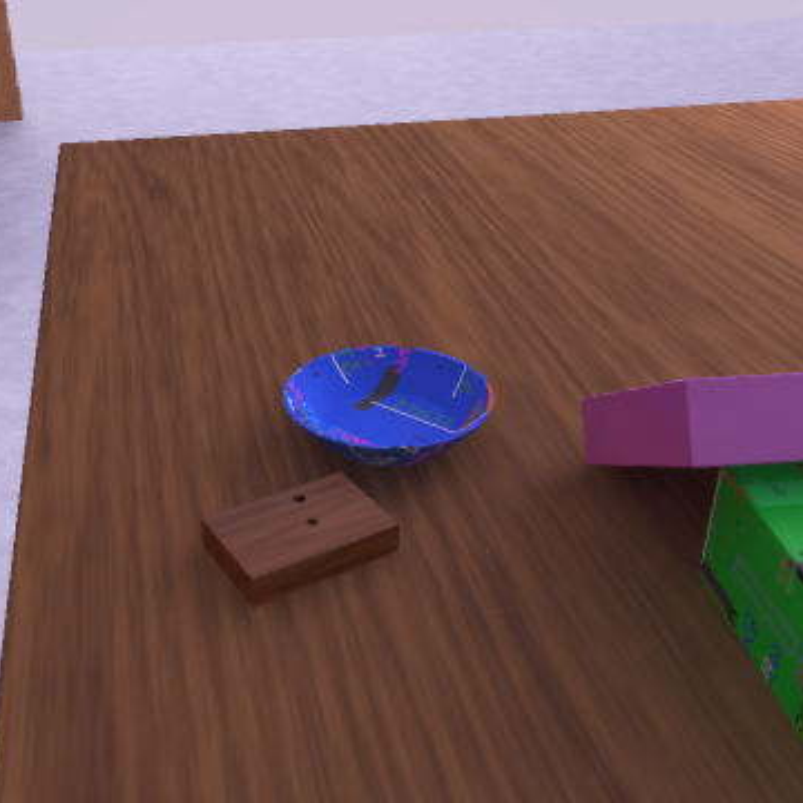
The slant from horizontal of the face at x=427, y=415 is 0 deg.
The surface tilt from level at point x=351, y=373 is 49 deg.
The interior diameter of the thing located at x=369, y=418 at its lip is 8.7 cm.
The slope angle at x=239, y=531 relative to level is 0 deg.
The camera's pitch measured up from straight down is 61 deg.
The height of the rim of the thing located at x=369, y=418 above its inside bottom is 1.7 cm.
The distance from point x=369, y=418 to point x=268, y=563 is 12.0 cm.
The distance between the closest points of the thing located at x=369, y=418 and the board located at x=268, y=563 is 1.1 cm.
